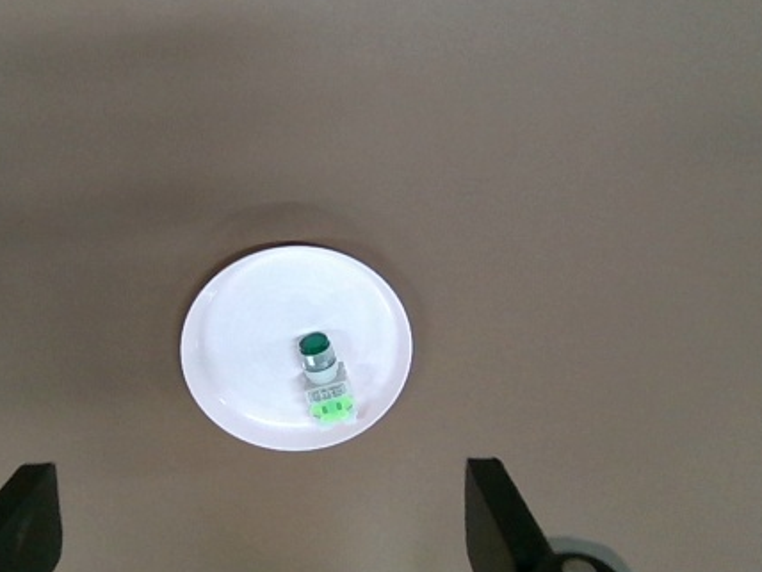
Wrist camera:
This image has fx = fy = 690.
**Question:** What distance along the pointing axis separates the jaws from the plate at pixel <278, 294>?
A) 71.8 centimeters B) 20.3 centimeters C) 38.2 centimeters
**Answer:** C

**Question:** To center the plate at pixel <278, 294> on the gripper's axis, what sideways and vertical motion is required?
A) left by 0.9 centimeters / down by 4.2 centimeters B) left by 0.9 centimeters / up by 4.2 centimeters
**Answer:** A

